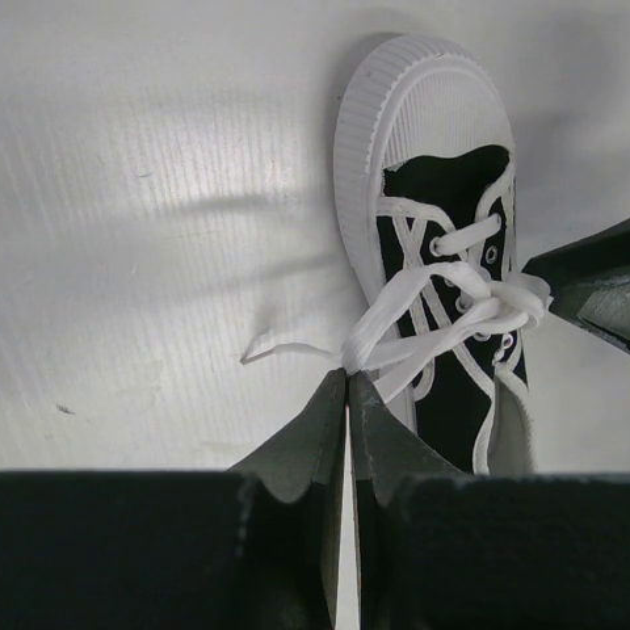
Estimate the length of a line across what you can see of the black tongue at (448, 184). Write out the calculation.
Actual span ≈ 3.0 cm
Opposite edges: (444, 158), (454, 224)
Span in the image = √((454 - 444)² + (224 - 158)²) = 67 px
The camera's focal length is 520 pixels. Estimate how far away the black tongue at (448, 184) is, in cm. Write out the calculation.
Depth = focal length · actual span / span in the image = 520 · 3.0 / 67 = 23.3 cm
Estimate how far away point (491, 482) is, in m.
0.033
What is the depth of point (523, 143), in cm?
30.4
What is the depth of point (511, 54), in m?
0.279
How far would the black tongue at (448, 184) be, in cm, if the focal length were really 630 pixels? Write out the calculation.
Depth = focal length · actual span / span in the image = 630 · 3.0 / 67 = 28.2 cm
